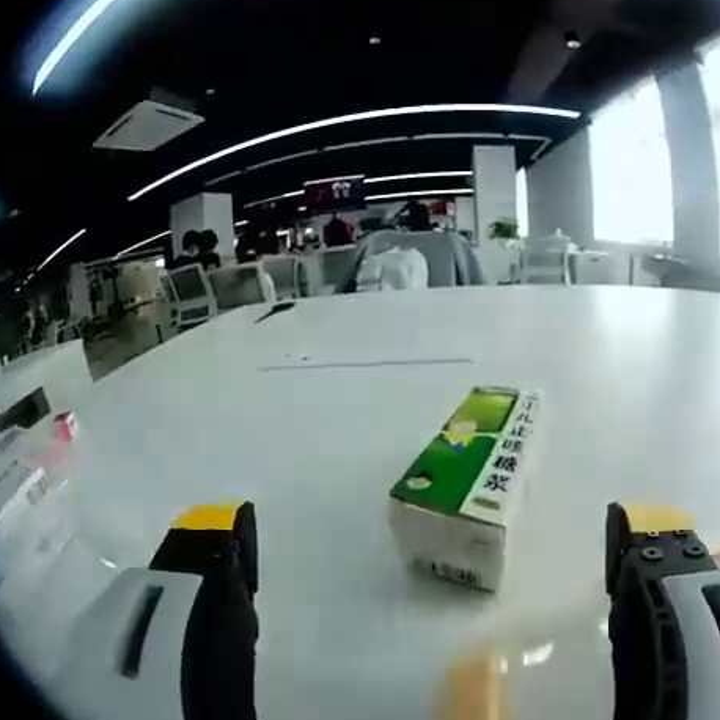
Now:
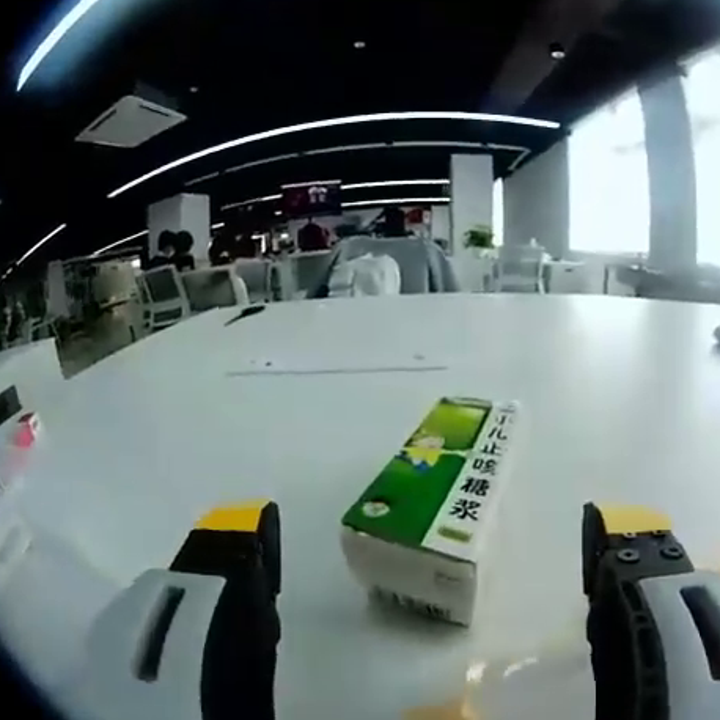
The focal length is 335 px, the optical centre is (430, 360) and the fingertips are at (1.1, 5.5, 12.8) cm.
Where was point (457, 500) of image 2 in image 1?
[490, 475]
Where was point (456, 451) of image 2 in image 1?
[488, 434]
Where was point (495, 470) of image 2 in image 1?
[522, 450]
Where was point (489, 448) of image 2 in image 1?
[517, 431]
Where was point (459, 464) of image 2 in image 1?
[491, 444]
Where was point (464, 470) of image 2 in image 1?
[495, 450]
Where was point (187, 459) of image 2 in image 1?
[227, 450]
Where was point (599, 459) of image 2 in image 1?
[621, 446]
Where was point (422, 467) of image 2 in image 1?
[458, 447]
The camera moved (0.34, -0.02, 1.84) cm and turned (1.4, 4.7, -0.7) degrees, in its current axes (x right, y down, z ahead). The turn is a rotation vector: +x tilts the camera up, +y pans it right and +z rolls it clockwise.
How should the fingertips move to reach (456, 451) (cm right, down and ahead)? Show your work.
In image 1: (488, 434)
Lens distortion: small
Without the rotation = (488, 434) rotated by (-1.4, -4.7, 0.7) degrees = (459, 442)
Parallax in y = 442 - 451 = -9 px, too small to triangulate
Estimated depth ≈ 14.9 cm
Right of the camera ≈ 1.2 cm
Down from the camera ≈ 4.2 cm
Offset = (right, down, depth) - fingertips = (1.2, 4.2, 14.9) - (1.1, 5.5, 12.8) = (0.1, -1.3, 2.1) cm
Between the fingers? no
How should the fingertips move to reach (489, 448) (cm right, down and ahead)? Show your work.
In image 1: (517, 431)
Lens distortion: small
Without the rotation = (517, 431) rotated by (-1.4, -4.7, 0.7) degrees = (488, 439)
Parallax in y = 439 - 448 = -9 px, too small to triangulate
Estimated depth ≈ 15.0 cm
Right of the camera ≈ 2.7 cm
Down from the camera ≈ 4.1 cm
Offset = (right, down, depth) - fingertips = (2.7, 4.1, 15.0) - (1.1, 5.5, 12.8) = (1.6, -1.4, 2.2) cm
Between the fingers? no
